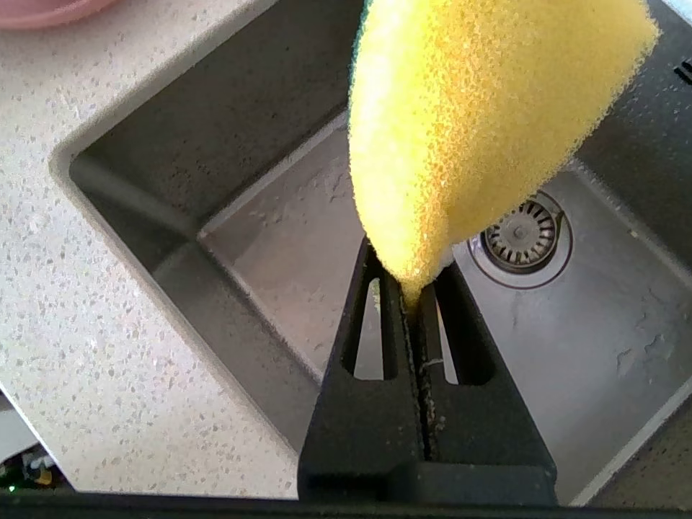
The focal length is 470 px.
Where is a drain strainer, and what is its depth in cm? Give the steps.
Location: (518, 238)
Edges: (494, 262), (553, 217)
Apparent size = sqrt((553 - 494)**2 + (262 - 217)**2) = 74 px
Physical size ~ 8.8 cm
Distance = focal length * physical size / apparent size = 470 * 8.8 / 74 = 55.9 cm
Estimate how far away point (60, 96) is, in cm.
31.2
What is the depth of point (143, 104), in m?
0.329
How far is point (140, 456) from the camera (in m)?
0.266
